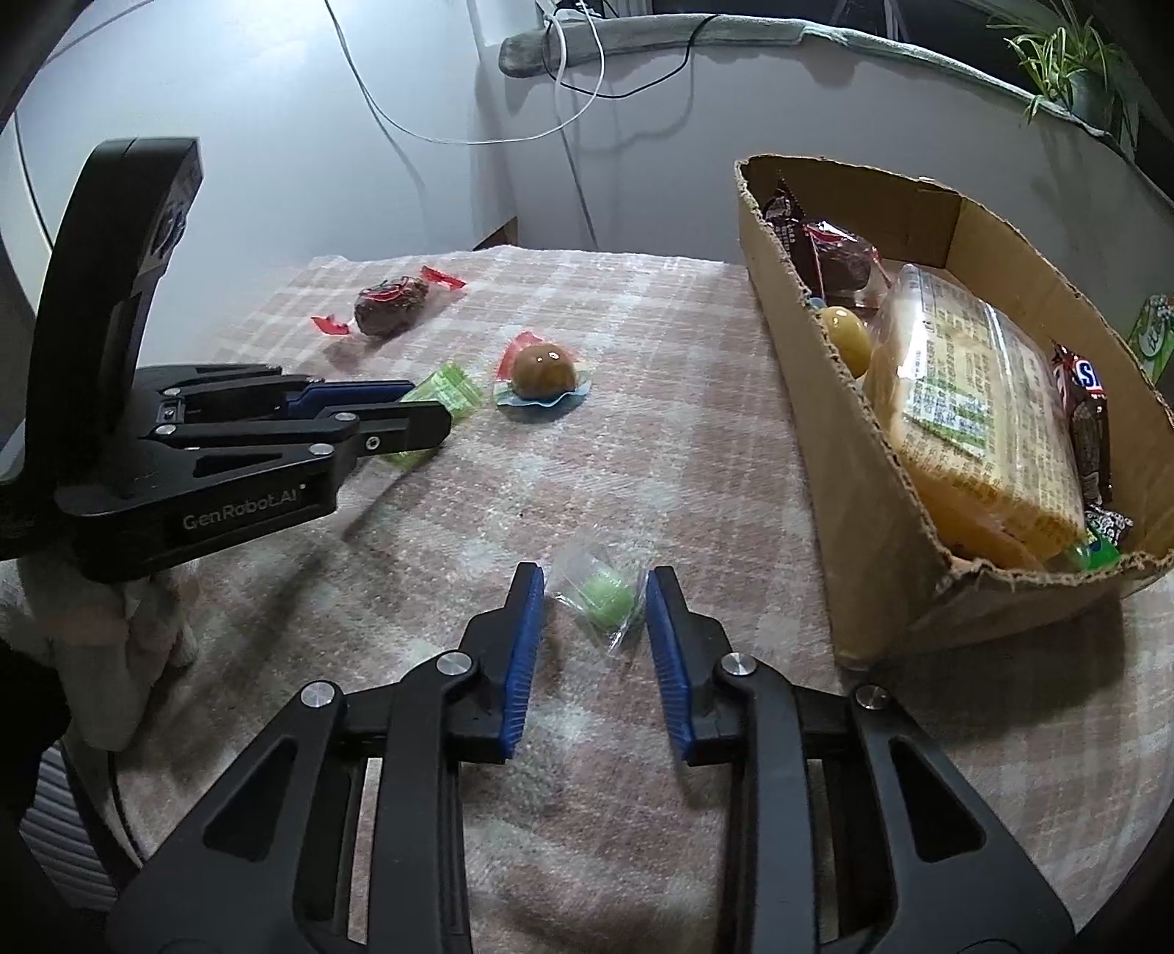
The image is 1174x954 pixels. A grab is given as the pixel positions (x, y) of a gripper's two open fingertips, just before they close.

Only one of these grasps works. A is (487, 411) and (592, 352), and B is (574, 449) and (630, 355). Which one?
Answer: A

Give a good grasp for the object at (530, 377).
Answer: [[486, 398], [601, 368]]

